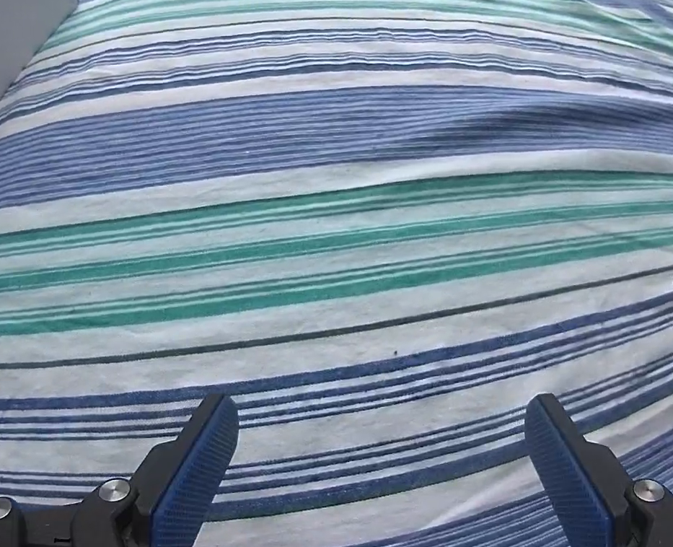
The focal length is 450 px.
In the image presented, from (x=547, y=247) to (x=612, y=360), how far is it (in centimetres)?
5.8

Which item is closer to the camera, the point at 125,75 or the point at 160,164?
the point at 160,164

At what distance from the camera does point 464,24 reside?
0.847 feet

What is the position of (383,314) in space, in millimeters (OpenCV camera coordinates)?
(17, 15, 162)

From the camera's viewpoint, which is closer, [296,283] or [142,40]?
[296,283]

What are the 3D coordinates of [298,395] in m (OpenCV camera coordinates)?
(-0.013, 0.041, 0.147)

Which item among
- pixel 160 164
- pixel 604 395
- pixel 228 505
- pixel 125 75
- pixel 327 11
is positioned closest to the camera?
pixel 228 505

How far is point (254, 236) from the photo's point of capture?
17.4 cm

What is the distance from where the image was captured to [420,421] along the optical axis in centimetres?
14.5

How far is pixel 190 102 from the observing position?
206 mm

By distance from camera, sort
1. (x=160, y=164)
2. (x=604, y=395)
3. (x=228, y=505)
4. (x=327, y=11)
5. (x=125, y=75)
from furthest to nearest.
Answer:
(x=327, y=11), (x=125, y=75), (x=160, y=164), (x=604, y=395), (x=228, y=505)

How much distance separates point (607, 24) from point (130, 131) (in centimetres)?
38.1

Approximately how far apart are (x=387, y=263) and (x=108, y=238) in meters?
0.116

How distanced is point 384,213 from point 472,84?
108 mm

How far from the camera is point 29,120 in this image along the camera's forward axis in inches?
7.84

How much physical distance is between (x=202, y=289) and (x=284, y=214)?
0.147ft

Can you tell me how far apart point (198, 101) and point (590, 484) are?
0.223 metres

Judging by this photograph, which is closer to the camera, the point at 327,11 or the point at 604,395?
the point at 604,395

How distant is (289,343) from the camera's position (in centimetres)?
15.5

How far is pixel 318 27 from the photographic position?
24.3cm

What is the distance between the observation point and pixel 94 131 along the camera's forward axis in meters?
0.196

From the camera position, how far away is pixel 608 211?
0.195 m

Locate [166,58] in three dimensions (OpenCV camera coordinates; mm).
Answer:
(-101, -124, 224)
